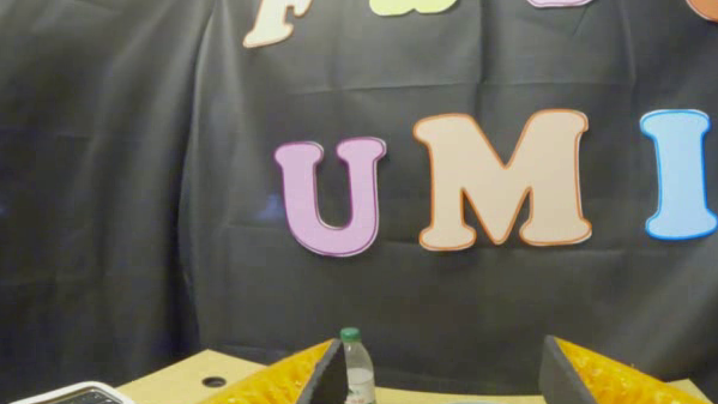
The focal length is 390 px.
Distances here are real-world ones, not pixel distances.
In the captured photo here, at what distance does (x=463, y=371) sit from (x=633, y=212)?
0.55 metres

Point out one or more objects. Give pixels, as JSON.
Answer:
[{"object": "clear plastic bottle", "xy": [359, 380]}]

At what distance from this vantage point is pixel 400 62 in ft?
2.90

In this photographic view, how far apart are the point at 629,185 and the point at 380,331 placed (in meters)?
0.67

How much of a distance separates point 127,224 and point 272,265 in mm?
472

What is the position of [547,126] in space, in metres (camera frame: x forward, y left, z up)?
(0.728, -0.381, 0.181)

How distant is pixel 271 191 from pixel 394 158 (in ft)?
1.17

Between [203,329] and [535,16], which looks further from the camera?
[203,329]

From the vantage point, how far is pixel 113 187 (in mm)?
990

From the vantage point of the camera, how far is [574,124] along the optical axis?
70.4 centimetres

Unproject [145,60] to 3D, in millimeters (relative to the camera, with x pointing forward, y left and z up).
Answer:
(1085, 737, 511)

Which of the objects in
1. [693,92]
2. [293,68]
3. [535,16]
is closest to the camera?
[693,92]

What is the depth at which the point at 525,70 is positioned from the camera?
756mm

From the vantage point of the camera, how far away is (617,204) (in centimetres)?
67.0

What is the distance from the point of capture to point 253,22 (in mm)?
1144

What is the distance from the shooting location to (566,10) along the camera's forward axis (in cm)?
72.3

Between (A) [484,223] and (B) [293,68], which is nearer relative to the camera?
(A) [484,223]

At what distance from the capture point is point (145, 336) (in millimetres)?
981
